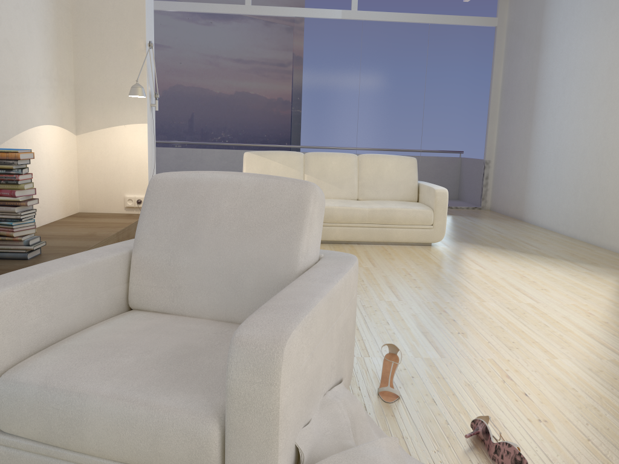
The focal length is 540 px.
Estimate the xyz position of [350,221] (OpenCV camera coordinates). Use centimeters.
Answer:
(40, -10, 513)

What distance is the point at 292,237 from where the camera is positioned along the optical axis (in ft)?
5.59

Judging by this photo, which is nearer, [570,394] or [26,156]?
[570,394]

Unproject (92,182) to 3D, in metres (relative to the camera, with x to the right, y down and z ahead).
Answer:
(-2.23, -0.50, 5.49)

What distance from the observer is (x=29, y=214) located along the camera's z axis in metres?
3.48

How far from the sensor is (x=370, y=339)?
2700mm

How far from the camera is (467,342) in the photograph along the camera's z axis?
271 cm

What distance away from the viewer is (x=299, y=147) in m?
8.13

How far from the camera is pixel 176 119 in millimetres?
12597

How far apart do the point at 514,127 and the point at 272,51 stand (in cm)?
836

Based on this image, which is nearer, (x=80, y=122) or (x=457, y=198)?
(x=80, y=122)

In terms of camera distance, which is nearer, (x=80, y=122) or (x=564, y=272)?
(x=564, y=272)

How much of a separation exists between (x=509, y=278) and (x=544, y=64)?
3.95 meters

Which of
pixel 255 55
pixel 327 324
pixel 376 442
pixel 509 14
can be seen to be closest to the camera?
pixel 376 442

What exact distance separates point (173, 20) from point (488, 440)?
12.3 meters

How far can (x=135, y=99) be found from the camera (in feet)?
17.7

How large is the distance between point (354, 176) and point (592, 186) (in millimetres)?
2517

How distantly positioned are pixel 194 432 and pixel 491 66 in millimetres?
8064

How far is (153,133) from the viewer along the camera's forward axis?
5.68m

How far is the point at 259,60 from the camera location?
14.0m

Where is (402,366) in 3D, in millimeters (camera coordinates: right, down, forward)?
(413, 598, 2384)

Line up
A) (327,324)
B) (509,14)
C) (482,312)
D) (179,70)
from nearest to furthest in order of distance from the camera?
(327,324)
(482,312)
(509,14)
(179,70)

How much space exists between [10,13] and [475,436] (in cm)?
429
